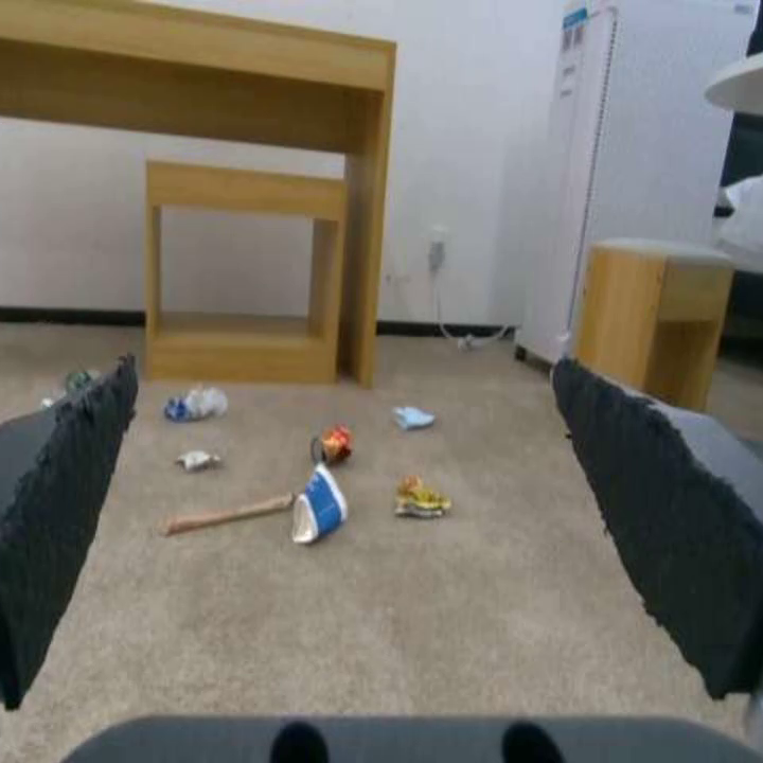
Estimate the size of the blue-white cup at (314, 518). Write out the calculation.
Physical size ≈ 11.9 cm
Edges: (299, 543), (336, 484)
Apparent size = √((336 − 299)² + (543 − 484)²) = 70 px
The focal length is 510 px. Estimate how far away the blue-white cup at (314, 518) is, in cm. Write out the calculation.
Distance from the camera = focal length × physical size ÷ apparent size = 510 × 11.9 ÷ 70 = 86.7 cm
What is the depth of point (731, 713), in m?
0.653
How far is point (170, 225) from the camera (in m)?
2.001
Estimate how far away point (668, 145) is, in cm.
173.2
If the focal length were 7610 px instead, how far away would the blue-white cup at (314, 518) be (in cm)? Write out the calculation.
Distance from the camera = focal length × physical size ÷ apparent size = 7610 × 11.9 ÷ 70 = 1293.7 cm
